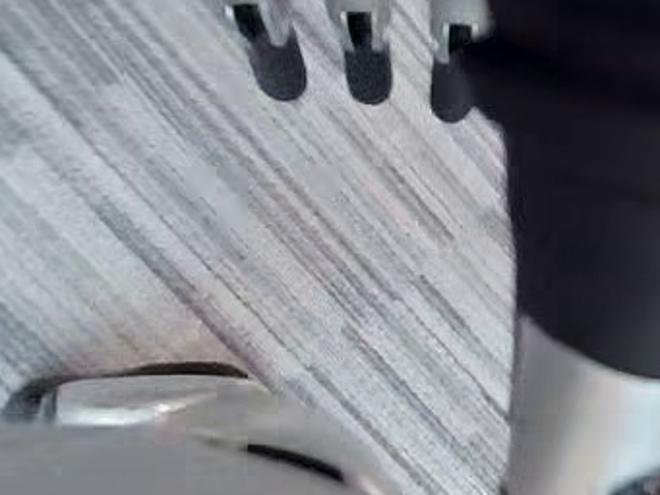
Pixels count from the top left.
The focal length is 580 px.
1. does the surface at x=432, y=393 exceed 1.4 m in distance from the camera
No
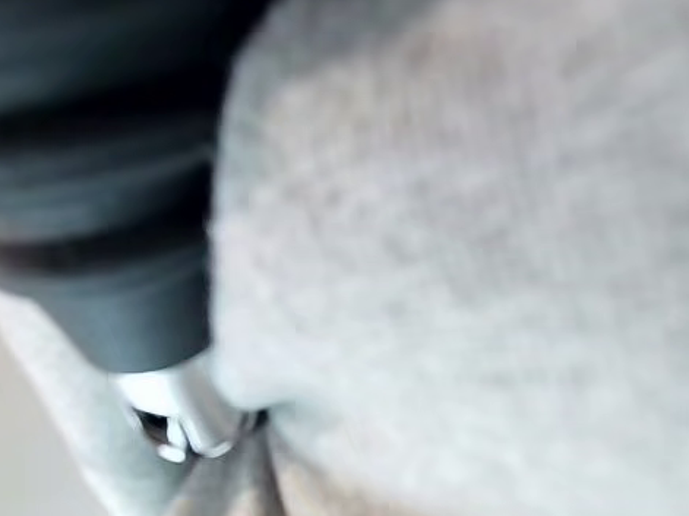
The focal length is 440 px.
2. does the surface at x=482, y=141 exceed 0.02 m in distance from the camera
Yes
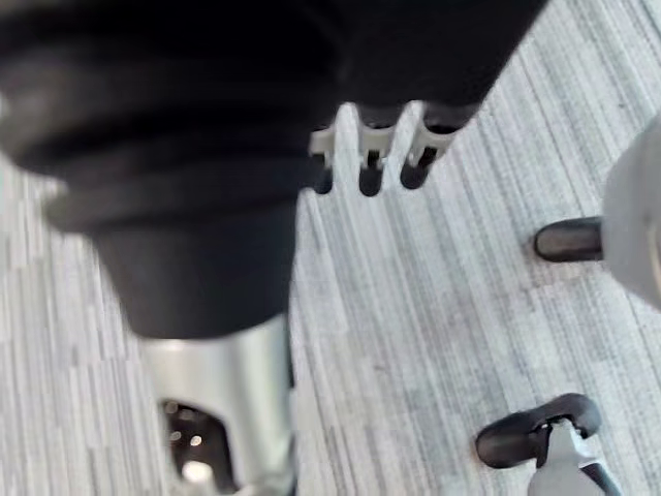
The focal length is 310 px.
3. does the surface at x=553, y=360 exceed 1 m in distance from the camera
No
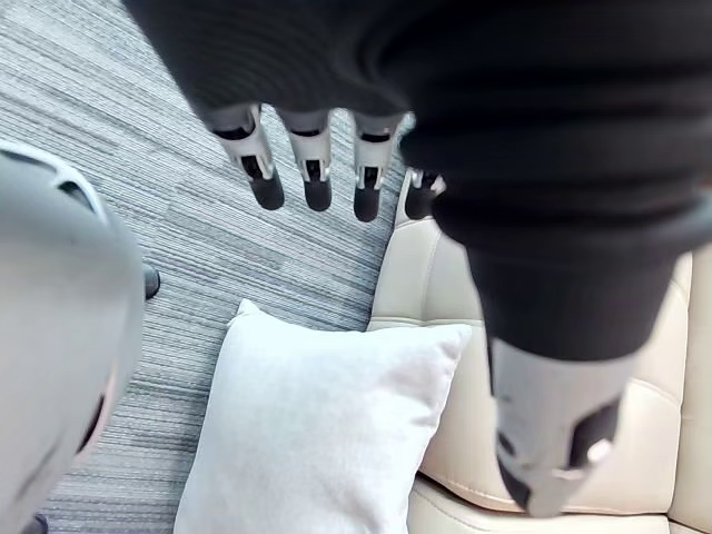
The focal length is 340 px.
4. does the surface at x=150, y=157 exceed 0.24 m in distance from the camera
Yes
